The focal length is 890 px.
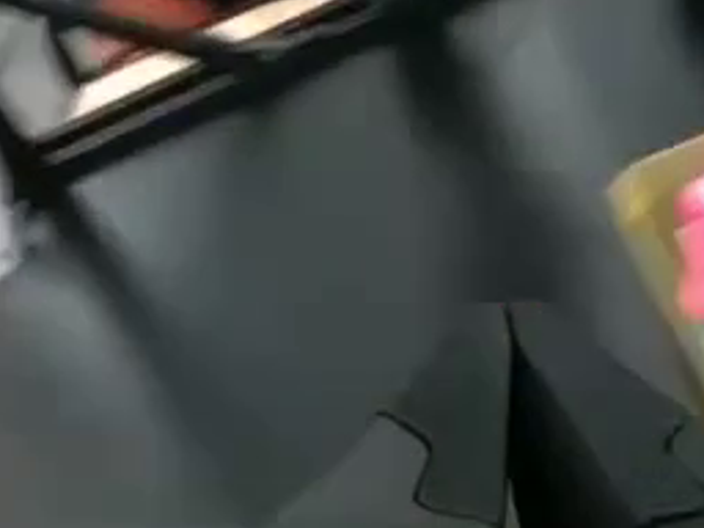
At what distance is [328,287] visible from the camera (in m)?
0.520

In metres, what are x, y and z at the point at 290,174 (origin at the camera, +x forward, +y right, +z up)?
(0.626, -0.042, 0.063)

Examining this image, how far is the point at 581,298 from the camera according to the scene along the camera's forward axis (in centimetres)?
42.7

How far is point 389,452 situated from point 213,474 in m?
0.402

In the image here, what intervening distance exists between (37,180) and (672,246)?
0.552 meters

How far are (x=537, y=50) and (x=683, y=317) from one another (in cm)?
27.1

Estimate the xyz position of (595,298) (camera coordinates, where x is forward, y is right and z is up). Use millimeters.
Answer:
(424, 117, -16)

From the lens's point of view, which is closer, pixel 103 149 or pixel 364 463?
pixel 364 463

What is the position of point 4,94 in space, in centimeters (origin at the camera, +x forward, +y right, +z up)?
(75.0, -28.7, 14.1)

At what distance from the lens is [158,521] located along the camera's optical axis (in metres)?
0.451

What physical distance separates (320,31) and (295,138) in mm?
120

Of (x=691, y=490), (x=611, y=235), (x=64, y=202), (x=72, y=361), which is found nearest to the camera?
(x=691, y=490)

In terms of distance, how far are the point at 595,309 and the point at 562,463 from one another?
0.357 m

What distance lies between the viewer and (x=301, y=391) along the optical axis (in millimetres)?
470

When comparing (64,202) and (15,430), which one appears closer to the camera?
(15,430)

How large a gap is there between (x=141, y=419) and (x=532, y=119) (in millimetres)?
289

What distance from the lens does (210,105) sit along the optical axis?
0.746 metres

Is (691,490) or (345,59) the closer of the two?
(691,490)

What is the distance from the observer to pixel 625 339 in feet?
1.308

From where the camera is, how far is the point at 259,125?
695 mm

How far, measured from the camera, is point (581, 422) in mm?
73

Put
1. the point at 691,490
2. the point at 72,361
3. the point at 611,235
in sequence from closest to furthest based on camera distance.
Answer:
the point at 691,490 → the point at 611,235 → the point at 72,361

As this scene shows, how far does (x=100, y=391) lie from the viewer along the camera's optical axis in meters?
0.543
